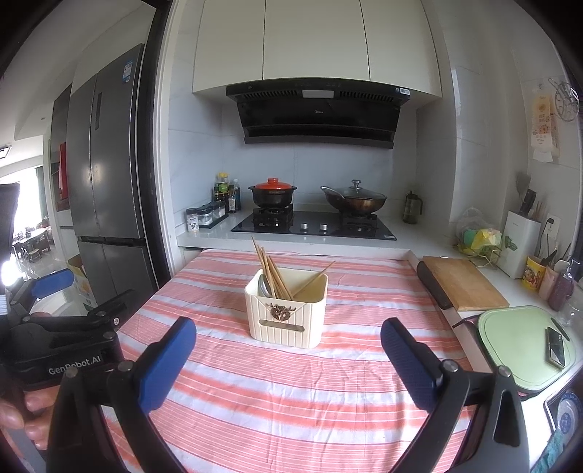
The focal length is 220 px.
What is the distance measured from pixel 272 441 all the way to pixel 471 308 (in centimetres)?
53.9

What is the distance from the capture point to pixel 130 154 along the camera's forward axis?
30.49 inches

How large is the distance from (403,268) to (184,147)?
3.688 ft

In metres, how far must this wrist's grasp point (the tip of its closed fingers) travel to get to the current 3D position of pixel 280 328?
0.34

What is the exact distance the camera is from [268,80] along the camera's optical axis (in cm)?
82.4

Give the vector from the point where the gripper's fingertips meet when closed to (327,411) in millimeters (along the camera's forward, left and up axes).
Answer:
(176, -67, -237)

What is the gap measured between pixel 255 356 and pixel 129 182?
962 mm

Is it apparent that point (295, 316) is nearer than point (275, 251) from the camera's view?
Yes

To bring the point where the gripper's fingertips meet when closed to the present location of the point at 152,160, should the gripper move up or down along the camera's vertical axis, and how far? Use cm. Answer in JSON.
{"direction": "up", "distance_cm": 42.2}

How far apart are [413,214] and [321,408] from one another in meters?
1.21

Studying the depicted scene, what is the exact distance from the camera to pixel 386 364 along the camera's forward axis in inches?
15.34

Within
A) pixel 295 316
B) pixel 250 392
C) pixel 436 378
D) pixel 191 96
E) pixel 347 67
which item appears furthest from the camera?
pixel 191 96

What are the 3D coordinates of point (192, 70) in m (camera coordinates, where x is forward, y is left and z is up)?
(0.801, 0.495, 0.950)

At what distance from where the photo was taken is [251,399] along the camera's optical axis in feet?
1.08

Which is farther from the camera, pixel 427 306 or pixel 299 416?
pixel 427 306

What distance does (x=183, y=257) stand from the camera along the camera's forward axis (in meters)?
1.01

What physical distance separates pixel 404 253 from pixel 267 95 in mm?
991

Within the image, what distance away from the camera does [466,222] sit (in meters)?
0.75

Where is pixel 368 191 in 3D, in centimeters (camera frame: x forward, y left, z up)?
(105.5, -41.0, 30.4)

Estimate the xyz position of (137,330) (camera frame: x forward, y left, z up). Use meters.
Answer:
(0.457, 0.386, -0.204)

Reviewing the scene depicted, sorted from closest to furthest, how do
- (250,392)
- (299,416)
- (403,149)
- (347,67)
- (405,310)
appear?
1. (299,416)
2. (250,392)
3. (405,310)
4. (347,67)
5. (403,149)

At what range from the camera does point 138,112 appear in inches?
26.86

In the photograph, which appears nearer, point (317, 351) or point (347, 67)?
point (317, 351)

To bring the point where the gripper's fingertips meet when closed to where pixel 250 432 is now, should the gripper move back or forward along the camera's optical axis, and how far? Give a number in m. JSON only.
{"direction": "forward", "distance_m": 0.138}

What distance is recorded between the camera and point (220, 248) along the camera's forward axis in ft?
3.09

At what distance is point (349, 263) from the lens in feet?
2.72

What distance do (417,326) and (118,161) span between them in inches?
53.61
